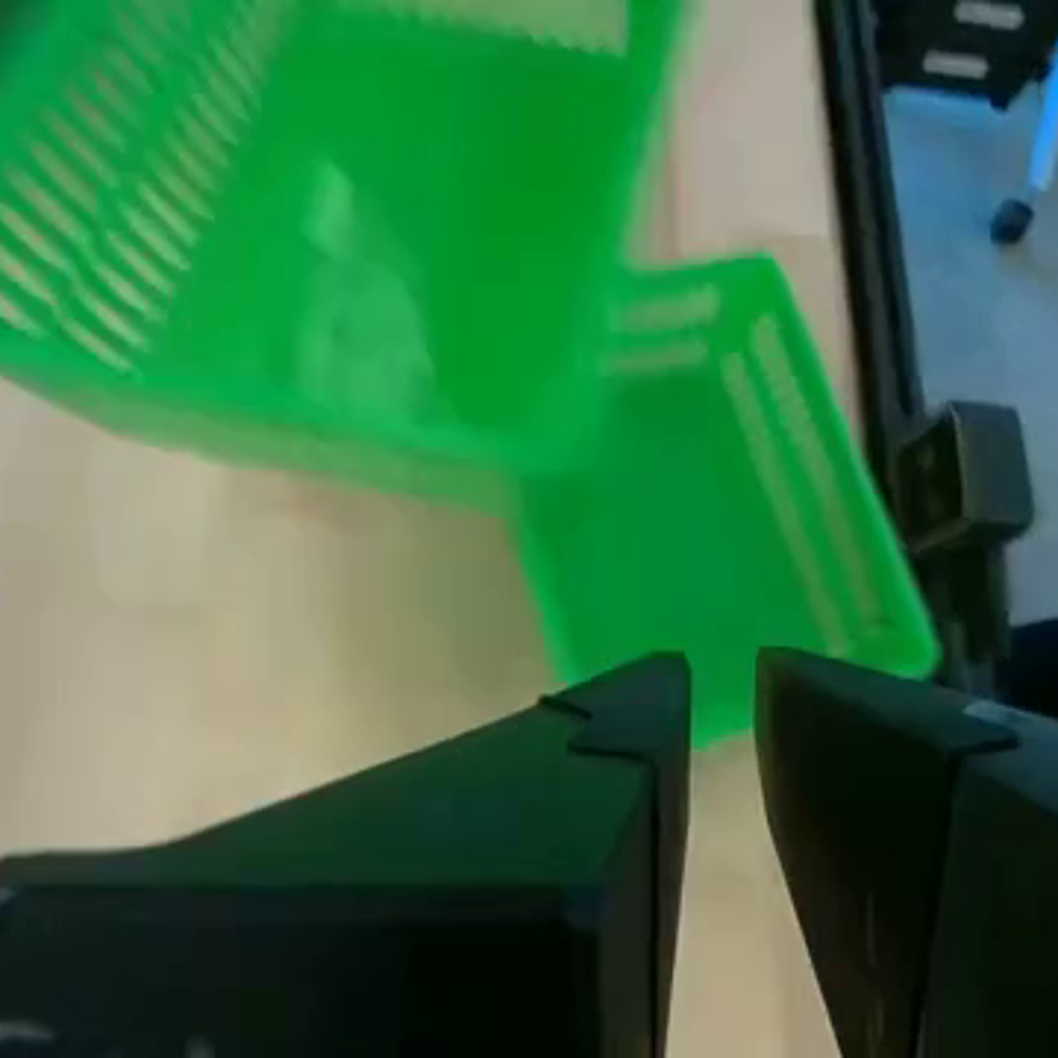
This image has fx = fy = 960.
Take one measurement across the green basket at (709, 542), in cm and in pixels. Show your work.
Real size ≈ 12.3 cm
Edge pixels: (524, 561), (856, 451)
Size in pixels = sqrt((856 - 524)^2 + (561 - 451)^2) = 350 px
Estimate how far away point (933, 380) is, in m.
1.457
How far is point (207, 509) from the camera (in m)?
0.343
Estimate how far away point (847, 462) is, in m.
0.323
